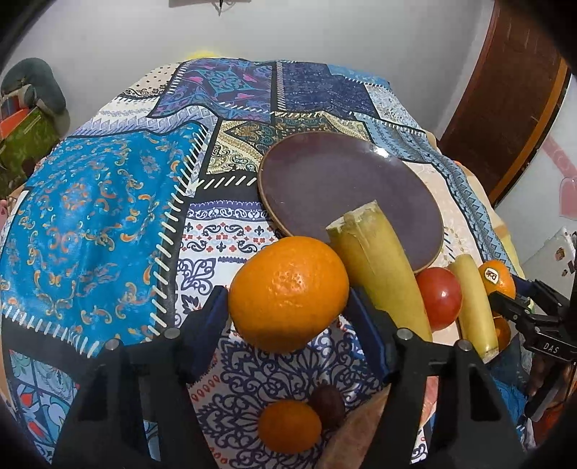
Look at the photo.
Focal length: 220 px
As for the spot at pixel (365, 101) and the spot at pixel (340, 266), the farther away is the spot at pixel (365, 101).
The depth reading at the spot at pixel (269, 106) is 32.3 centimeters.
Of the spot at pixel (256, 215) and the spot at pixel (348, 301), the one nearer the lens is the spot at pixel (348, 301).
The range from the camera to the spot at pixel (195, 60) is 34.5 centimeters.
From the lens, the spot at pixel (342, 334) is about 13.4 centimeters away.
